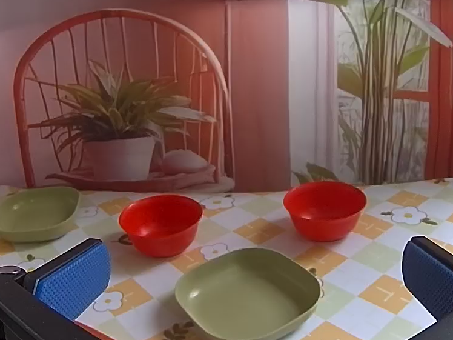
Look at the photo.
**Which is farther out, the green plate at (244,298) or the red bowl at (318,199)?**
the red bowl

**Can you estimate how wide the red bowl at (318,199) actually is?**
~10.9 cm

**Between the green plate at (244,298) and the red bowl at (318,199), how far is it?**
~22.1 cm

